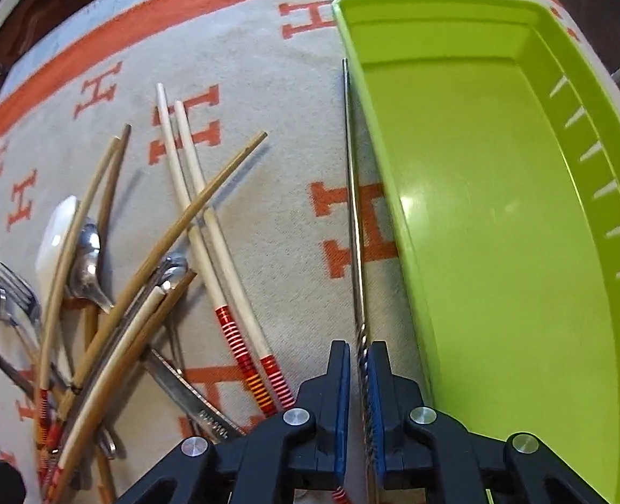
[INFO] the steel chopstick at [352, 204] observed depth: 13.4 cm
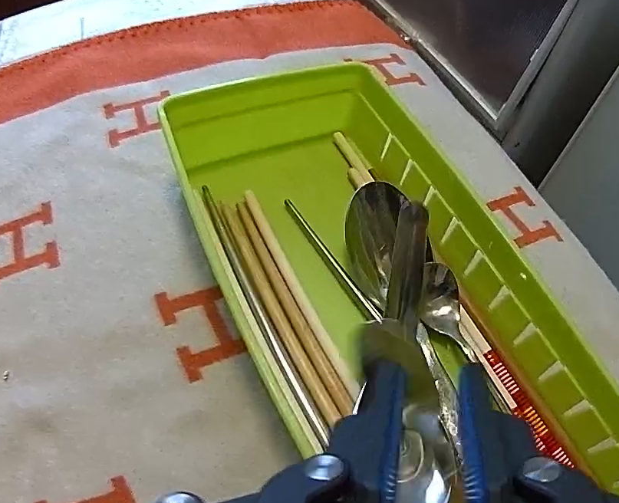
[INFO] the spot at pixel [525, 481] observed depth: 6.9 cm
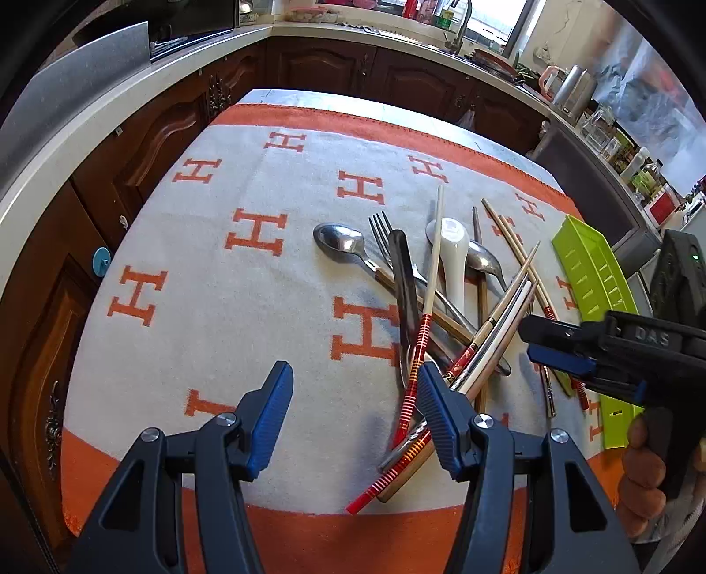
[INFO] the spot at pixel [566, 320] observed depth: 22.9 cm
